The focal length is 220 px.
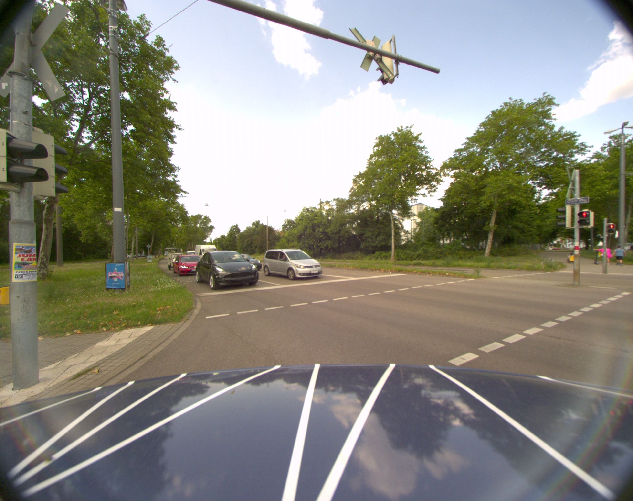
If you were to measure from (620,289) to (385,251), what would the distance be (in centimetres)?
2510

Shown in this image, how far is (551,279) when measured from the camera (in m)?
11.0

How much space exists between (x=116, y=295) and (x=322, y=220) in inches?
1061

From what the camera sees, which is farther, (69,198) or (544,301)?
(69,198)

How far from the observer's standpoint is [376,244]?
95.1 feet

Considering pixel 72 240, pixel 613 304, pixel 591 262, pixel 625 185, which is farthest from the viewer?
pixel 72 240

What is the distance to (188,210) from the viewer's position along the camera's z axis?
35.8 meters

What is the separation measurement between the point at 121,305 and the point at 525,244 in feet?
132

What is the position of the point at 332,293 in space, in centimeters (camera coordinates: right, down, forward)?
(58, 152, 843)

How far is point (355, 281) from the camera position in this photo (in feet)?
36.7

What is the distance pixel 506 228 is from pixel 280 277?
3183 centimetres

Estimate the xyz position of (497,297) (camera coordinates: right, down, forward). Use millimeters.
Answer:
(5738, 1427, 7082)

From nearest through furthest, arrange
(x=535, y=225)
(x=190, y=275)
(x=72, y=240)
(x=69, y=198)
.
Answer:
(x=190, y=275) < (x=69, y=198) < (x=535, y=225) < (x=72, y=240)

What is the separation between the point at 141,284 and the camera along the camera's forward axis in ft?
34.5

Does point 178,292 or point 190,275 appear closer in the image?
point 178,292

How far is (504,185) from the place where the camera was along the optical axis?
16877 mm

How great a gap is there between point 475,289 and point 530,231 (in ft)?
101

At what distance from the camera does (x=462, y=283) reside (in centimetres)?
971

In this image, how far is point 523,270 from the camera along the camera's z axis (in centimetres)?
1530

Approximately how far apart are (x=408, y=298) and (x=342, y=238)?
1000 inches

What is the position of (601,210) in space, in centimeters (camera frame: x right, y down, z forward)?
(4006, -591, 3135)

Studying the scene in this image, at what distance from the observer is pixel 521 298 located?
22.8 ft

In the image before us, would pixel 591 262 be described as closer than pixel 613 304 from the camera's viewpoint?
No
